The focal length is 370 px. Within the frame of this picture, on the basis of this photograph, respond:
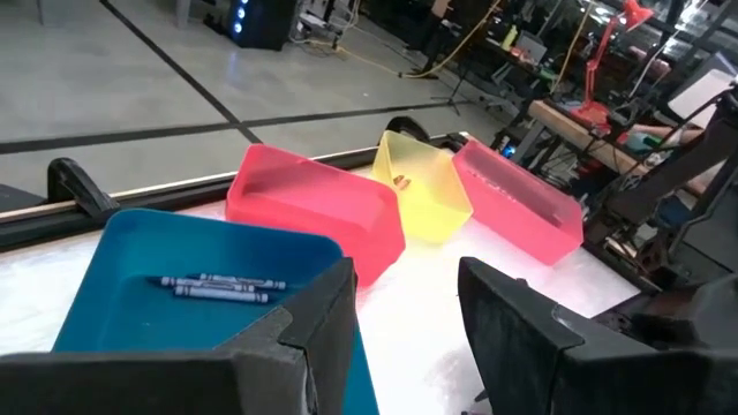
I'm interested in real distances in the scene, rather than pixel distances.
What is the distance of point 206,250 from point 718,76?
89.46 inches

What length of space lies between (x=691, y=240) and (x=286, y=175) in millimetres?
456

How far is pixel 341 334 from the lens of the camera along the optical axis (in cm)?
8.4

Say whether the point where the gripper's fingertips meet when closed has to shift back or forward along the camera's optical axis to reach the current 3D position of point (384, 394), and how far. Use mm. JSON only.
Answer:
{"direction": "forward", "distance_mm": 215}

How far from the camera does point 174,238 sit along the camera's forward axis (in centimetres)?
30.4

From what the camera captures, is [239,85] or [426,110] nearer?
[239,85]

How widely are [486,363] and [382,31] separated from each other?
13.719ft

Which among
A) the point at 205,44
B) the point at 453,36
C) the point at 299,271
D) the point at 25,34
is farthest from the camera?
the point at 453,36

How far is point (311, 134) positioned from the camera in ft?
6.831

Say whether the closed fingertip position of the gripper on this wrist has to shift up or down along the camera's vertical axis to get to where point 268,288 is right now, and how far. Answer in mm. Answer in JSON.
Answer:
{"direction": "down", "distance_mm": 54}

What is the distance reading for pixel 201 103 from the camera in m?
1.904

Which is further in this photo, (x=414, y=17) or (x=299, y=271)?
(x=414, y=17)

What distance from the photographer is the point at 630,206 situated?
661mm

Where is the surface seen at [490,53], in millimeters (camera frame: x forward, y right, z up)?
(3427, 1088, 1449)

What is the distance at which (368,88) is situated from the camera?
3.062 m

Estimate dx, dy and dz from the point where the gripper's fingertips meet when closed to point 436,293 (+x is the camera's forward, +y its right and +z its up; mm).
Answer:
(357, 70, -84)

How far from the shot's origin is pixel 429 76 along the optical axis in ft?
12.319

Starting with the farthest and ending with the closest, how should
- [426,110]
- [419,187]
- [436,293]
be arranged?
[426,110] > [419,187] > [436,293]

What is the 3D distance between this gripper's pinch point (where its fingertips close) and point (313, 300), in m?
0.039

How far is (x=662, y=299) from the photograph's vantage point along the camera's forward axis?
1.218 feet

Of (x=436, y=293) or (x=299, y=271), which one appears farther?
(x=436, y=293)

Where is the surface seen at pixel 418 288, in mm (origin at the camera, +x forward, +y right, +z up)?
(457, 56, -95)

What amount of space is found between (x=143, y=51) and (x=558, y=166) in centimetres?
273.8

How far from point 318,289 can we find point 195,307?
0.271 meters

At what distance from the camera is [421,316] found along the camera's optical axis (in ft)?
1.389

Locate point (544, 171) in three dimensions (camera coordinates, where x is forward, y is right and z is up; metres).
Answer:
(2.663, 1.232, 0.283)

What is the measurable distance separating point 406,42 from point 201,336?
154.04 inches
